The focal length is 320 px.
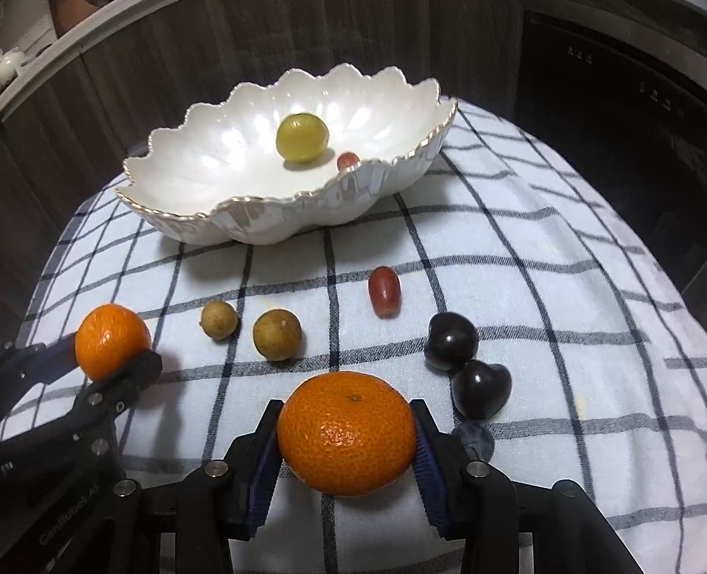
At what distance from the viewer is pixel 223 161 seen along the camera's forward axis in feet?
0.998

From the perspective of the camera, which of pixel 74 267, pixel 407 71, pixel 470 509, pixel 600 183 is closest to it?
pixel 470 509

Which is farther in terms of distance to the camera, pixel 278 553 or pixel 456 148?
pixel 456 148

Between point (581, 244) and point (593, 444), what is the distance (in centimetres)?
12.7

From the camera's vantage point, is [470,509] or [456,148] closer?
[470,509]

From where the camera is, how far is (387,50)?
56.8 cm

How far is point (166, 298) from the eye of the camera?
20.3 cm

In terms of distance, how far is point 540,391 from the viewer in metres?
0.135

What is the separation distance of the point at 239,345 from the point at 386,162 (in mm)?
128

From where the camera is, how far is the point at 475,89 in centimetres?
65.1

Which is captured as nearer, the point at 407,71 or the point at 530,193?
the point at 530,193

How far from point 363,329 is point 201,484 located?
121 millimetres

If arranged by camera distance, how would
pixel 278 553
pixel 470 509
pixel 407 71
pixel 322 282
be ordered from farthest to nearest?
pixel 407 71 > pixel 322 282 > pixel 278 553 > pixel 470 509

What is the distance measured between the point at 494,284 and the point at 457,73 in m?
0.695

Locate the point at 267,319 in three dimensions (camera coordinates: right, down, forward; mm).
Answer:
(-42, 15, 152)

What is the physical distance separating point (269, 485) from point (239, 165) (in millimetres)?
300

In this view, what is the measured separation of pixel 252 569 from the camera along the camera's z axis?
0.093 m

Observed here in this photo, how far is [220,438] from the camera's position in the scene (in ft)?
0.449

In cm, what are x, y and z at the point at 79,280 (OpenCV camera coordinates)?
(-26.4, -1.5, 22.9)

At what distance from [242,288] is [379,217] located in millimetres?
107

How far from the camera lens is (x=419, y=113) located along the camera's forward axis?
25.5 cm

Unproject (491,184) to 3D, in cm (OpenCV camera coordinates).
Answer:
(11.3, -8.7, 24.0)

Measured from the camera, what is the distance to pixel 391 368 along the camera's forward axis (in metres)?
0.154
